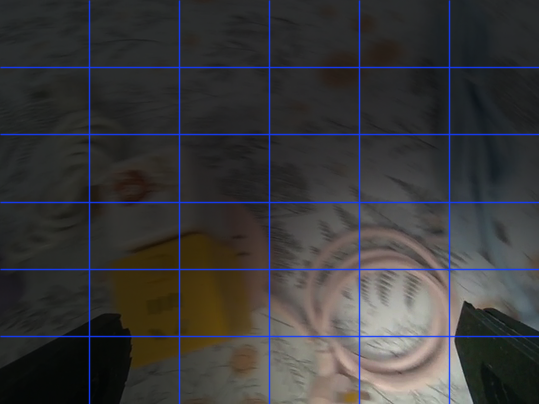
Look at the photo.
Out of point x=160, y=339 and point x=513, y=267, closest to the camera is point x=160, y=339.
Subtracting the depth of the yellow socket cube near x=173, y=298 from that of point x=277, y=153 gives 0.113 meters.
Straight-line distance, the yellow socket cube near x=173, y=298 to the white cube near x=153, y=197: 0.060 meters.
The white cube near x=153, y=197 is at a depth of 0.215 meters.
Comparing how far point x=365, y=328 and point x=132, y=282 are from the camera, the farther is point x=365, y=328.
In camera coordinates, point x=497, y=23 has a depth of 0.301 meters.
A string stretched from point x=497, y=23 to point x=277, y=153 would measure 0.223 meters.
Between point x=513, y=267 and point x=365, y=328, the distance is 0.112 meters.
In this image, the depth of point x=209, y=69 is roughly 0.349 meters.
